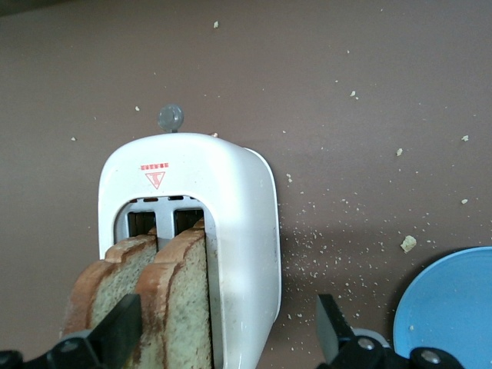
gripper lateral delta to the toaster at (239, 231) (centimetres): right: 0.3
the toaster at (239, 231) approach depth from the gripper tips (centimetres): 6.2
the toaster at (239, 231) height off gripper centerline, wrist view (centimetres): up: 2.5
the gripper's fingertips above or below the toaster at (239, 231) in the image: below
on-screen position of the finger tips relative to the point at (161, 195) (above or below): below
